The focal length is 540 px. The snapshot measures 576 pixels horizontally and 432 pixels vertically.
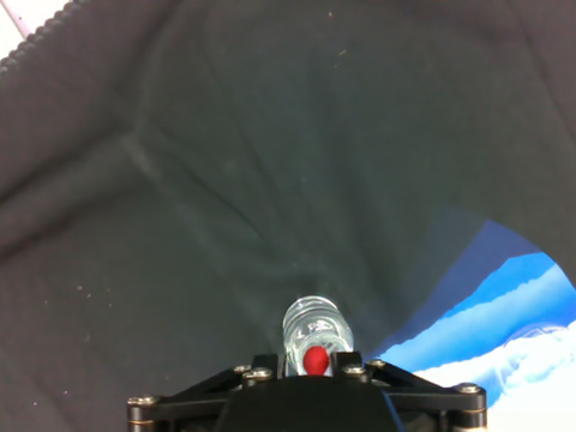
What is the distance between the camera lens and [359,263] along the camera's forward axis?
406mm

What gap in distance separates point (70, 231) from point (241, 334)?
14.4 cm

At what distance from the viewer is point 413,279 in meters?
0.41

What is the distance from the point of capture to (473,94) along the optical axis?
394 mm

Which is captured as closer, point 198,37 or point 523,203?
point 198,37

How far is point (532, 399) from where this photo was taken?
1.401ft

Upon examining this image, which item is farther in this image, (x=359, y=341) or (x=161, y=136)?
(x=359, y=341)

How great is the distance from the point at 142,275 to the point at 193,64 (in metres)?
0.15

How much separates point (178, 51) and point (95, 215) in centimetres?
12.9

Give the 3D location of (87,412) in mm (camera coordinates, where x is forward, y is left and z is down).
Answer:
(412, 150, 147)

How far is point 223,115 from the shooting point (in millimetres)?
387

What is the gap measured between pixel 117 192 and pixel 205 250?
74mm

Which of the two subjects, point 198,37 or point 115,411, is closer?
point 198,37

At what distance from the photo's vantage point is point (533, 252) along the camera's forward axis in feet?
1.35

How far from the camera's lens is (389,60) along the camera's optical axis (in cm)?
38.8

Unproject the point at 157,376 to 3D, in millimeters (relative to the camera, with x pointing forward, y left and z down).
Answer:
(411, 98, 120)

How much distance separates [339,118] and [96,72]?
17.0cm

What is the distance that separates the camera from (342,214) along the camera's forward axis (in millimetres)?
401

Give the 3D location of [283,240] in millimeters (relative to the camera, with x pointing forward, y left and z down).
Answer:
(401, 3, 18)

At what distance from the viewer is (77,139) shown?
1.254ft

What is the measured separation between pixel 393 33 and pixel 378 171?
9.8cm
